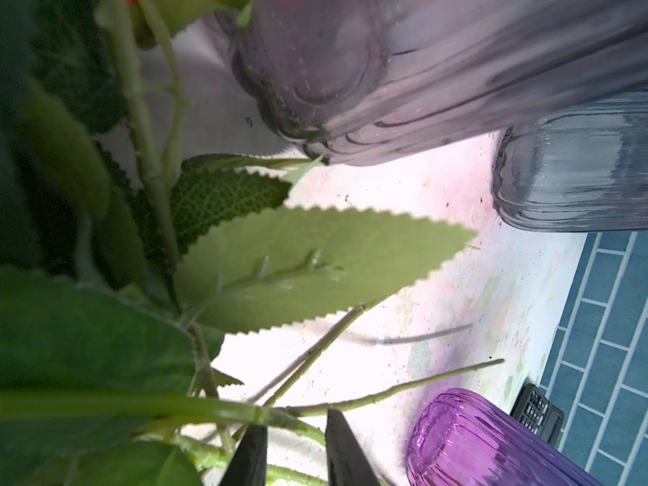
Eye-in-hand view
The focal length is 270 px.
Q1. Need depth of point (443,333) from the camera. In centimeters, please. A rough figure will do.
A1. About 25 centimeters from the camera.

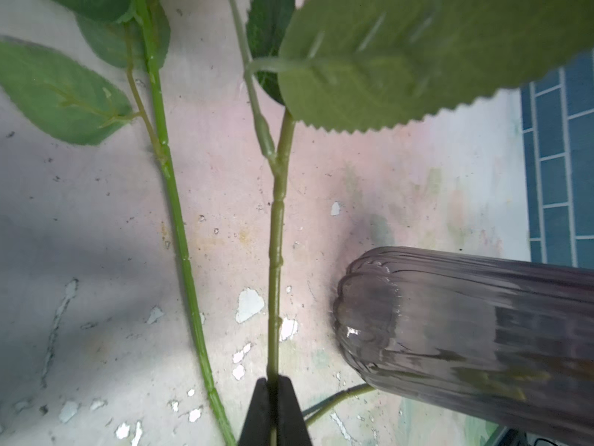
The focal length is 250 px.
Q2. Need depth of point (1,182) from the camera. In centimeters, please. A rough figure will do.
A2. About 9 centimeters from the camera.

